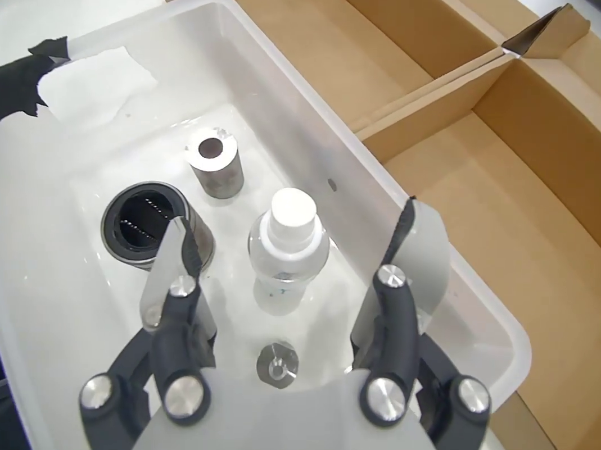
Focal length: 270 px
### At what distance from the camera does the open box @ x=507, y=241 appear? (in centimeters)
23.2 cm

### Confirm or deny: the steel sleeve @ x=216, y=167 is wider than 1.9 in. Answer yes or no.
no

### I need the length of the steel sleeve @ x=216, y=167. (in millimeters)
59 mm

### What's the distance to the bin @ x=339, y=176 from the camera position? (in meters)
0.172 m

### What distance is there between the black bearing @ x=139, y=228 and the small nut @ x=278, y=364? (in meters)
0.136 m

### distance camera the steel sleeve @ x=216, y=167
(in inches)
7.5 in

